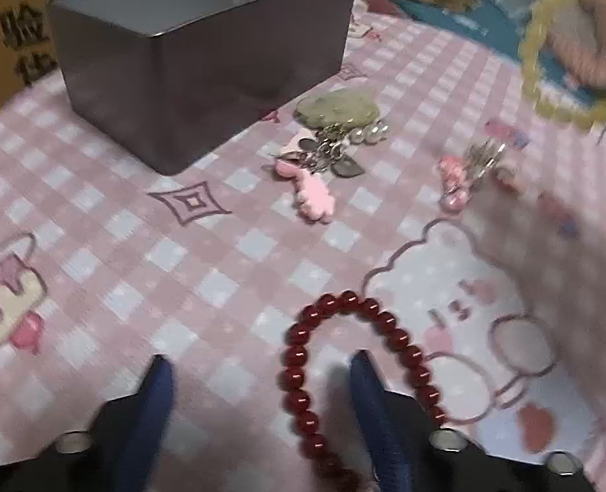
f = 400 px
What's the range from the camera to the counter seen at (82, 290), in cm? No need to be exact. Estimated at 13 cm.
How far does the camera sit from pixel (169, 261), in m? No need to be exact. About 0.15 m.
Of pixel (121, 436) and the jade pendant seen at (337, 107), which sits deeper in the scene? The jade pendant seen at (337, 107) is deeper.
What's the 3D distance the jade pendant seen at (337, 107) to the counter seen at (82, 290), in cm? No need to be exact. Approximately 15 cm.
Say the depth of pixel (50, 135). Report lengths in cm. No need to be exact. It's 18 cm away.
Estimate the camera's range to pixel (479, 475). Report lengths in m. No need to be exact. 0.06 m.
